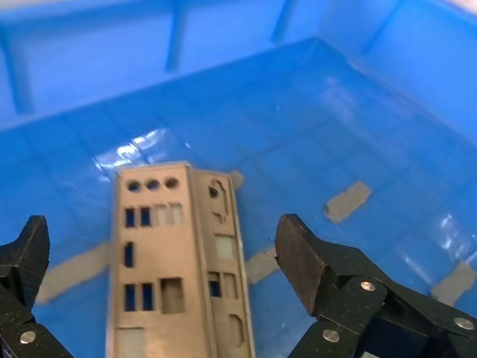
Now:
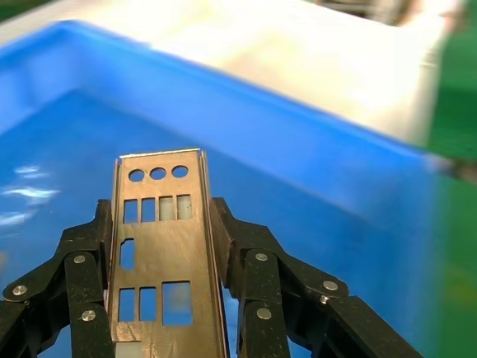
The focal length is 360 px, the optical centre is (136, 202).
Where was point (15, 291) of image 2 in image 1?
on the gripper
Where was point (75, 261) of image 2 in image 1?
on the gripper
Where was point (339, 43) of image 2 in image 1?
out of view
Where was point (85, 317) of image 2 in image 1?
on the gripper
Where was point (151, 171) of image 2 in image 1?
moved
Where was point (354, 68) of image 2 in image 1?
out of view
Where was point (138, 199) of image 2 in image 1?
moved
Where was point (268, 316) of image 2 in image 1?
on the gripper
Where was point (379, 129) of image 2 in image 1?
out of view
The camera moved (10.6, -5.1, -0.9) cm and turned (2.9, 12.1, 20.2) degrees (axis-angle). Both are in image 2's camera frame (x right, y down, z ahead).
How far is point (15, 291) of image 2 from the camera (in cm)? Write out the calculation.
In image 1: it moves with the camera, so can't triangulate
Estimated depth ~ 10.7 cm
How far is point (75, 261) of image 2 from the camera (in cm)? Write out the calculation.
In image 1: it moves with the camera, so can't triangulate
Estimated depth ~ 11.8 cm
